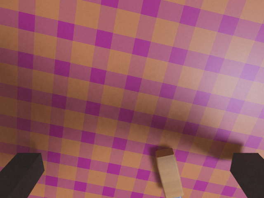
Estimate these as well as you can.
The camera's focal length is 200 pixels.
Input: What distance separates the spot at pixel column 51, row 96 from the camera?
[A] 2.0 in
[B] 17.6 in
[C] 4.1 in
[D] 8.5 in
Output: [C] 4.1 in
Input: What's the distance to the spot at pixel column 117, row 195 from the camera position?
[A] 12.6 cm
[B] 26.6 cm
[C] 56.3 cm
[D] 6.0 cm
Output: [A] 12.6 cm
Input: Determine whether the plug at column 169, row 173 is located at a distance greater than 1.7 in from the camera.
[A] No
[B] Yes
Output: [B] Yes
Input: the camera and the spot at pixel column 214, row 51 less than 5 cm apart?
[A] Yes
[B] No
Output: [B] No
